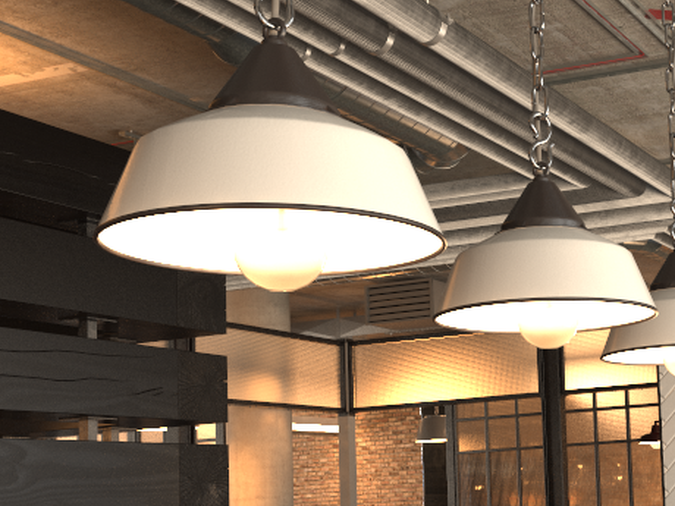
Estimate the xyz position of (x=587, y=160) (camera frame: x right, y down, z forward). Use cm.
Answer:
(104, -42, 530)

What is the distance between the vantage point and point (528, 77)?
444 cm

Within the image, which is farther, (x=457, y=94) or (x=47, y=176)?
(x=47, y=176)

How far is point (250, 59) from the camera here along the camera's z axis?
4.79ft

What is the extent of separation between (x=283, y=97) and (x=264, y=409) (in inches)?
355

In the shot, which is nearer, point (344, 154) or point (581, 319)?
point (344, 154)

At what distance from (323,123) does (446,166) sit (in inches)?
168

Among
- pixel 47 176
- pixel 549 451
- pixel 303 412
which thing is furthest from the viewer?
pixel 303 412

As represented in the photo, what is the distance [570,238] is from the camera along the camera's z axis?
187 cm

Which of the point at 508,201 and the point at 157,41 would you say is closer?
the point at 157,41

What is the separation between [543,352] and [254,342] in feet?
7.21

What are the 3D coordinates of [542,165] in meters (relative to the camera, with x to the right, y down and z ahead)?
(0.32, -0.15, 2.03)

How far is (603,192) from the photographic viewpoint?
584 centimetres

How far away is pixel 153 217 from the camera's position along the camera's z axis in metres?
1.54

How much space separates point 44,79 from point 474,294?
4167 millimetres

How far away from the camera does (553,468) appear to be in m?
9.66

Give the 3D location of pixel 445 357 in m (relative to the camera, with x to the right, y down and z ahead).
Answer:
(0.85, 0.85, 10.40)

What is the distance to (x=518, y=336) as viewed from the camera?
10.0m

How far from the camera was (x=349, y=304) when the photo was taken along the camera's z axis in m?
11.3

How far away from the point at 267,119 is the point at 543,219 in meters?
0.73

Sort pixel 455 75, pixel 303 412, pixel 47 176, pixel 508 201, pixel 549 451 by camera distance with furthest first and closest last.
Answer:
1. pixel 303 412
2. pixel 549 451
3. pixel 508 201
4. pixel 47 176
5. pixel 455 75

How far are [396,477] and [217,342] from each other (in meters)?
6.88

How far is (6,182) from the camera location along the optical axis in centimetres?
493
